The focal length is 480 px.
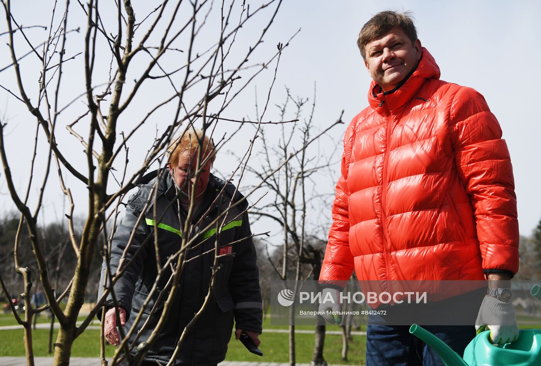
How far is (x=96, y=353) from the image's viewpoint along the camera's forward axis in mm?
9930

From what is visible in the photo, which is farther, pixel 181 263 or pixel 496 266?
pixel 496 266

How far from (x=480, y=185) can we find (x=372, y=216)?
470 millimetres

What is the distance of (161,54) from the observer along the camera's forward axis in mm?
1104

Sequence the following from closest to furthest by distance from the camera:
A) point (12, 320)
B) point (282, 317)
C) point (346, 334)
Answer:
point (346, 334) < point (282, 317) < point (12, 320)

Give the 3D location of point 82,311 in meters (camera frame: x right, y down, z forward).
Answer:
(-11.92, 8.15, 30.64)

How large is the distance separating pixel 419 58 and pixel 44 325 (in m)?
20.6

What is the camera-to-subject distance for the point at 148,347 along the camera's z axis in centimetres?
111

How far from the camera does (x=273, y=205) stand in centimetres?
544

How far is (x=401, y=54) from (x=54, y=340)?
12692 mm

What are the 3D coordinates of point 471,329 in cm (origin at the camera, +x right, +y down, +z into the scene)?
(78, 57, 188)

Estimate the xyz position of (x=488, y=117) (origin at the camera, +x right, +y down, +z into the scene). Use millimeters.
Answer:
(870, -260, 1924)

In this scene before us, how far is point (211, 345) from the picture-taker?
252 centimetres

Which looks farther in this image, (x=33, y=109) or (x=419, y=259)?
(x=419, y=259)

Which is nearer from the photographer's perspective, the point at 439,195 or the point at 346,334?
the point at 439,195

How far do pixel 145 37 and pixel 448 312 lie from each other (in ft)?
5.01

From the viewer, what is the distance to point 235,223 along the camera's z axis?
2.66 metres

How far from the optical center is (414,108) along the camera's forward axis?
82.6 inches

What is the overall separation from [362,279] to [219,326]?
85cm

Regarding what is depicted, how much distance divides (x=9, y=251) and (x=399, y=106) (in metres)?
22.9

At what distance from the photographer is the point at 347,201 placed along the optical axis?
248cm

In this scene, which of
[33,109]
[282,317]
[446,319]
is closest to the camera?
[33,109]

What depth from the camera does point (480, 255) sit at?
1.92 m
